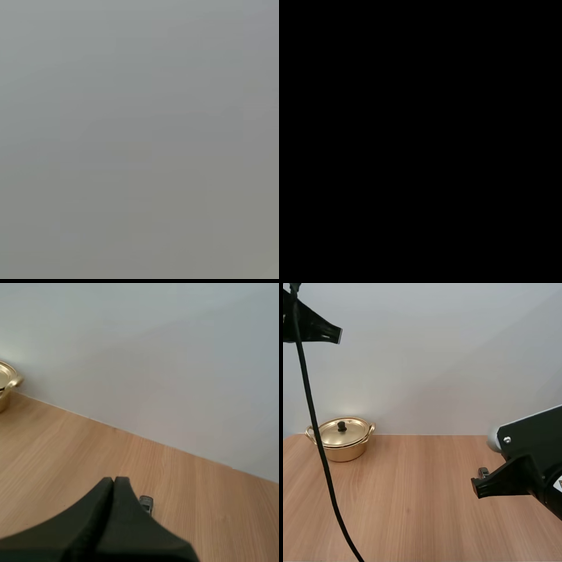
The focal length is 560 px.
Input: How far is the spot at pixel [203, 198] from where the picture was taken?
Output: Approximately 44.8 centimeters.
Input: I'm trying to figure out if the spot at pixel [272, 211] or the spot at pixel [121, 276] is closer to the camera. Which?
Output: The spot at pixel [272, 211].
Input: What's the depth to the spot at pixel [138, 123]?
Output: Approximately 42.2 centimeters.
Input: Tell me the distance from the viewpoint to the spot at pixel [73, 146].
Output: Approximately 44.3 centimeters.
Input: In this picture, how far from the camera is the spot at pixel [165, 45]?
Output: Approximately 38.7 centimeters.
